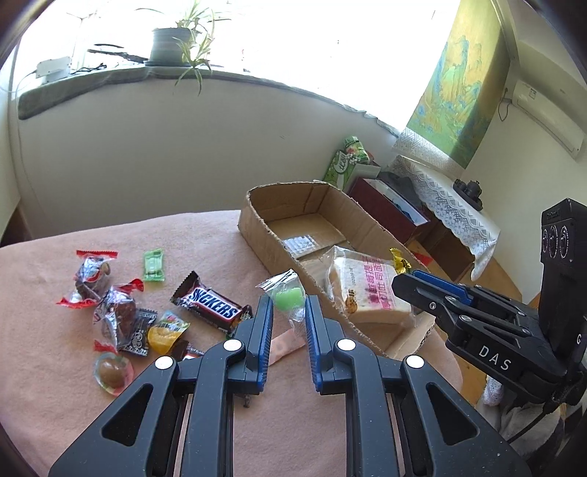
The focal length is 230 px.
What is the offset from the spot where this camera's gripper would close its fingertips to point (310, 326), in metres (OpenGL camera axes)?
(0.010, -0.003, 0.032)

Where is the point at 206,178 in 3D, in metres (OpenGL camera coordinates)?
(-0.266, 0.209, -0.670)

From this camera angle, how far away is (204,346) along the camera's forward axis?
181mm

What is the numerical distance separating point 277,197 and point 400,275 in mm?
217

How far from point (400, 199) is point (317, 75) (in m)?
1.101

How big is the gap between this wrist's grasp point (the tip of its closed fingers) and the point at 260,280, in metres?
0.133

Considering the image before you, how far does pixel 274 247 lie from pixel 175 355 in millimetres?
141

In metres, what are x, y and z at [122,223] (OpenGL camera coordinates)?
(-0.546, 0.068, -0.590)

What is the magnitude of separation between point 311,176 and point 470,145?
5.562 ft

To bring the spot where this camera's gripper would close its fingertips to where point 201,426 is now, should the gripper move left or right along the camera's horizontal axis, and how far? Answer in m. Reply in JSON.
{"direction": "left", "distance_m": 0.023}

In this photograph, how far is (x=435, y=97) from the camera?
81.2 cm

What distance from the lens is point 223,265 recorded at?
0.841 feet

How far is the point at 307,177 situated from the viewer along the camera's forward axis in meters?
0.900

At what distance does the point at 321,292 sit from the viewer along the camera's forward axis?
0.626 ft

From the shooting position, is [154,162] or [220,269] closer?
[220,269]

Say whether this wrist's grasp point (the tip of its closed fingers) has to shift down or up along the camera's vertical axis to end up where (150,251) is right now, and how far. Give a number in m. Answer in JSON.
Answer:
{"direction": "up", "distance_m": 0.026}

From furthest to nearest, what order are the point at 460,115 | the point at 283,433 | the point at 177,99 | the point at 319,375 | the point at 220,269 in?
1. the point at 460,115
2. the point at 177,99
3. the point at 220,269
4. the point at 283,433
5. the point at 319,375

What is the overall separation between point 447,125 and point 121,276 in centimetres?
165.1

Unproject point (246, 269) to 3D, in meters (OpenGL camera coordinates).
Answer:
(-0.051, -0.030, -0.266)

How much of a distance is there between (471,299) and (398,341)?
12.7 centimetres

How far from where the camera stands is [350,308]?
21.2 cm

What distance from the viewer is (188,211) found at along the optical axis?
0.719m

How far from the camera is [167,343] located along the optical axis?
15.7cm

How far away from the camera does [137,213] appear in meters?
0.604

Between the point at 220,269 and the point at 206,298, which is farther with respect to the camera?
the point at 220,269

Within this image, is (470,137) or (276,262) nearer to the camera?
(276,262)

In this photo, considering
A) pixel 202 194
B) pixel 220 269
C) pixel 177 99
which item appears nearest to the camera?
pixel 220 269
